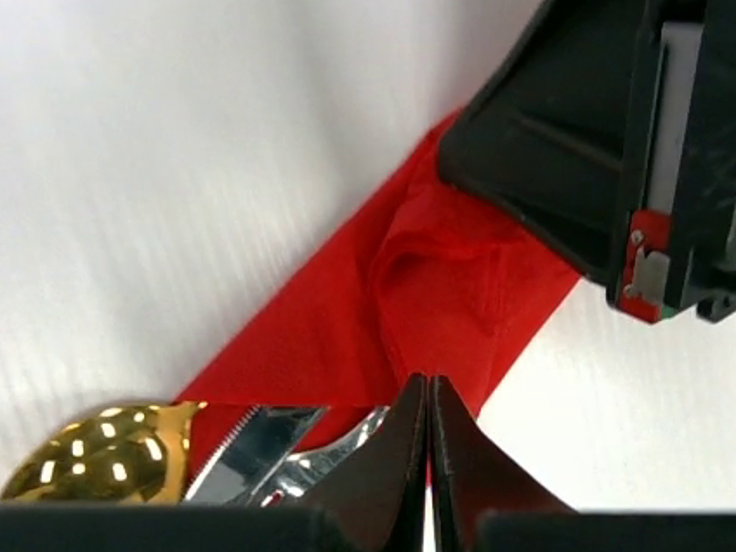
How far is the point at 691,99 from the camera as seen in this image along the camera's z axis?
0.095 metres

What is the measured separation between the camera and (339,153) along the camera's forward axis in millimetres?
201

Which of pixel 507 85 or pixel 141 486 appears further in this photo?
pixel 141 486

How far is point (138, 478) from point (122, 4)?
0.127 meters

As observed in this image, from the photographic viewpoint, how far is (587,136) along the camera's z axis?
141mm

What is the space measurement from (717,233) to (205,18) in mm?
150

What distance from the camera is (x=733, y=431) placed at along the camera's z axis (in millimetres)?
225

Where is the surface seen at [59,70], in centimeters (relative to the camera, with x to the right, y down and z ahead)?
(-8.1, -5.4, 19.1)

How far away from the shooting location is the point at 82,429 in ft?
0.647

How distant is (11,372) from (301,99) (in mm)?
110

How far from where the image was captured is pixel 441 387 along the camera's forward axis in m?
0.135

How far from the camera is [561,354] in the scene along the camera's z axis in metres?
0.215

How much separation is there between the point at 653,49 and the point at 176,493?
16.3cm

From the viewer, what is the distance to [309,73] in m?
0.197

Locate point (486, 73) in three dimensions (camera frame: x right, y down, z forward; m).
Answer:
(0.036, -0.060, 0.203)

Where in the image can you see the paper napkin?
(448, 264)

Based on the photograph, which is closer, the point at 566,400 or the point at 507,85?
the point at 507,85

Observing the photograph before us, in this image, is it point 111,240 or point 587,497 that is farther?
point 587,497

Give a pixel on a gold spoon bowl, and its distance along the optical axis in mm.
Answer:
(101, 455), 192 mm
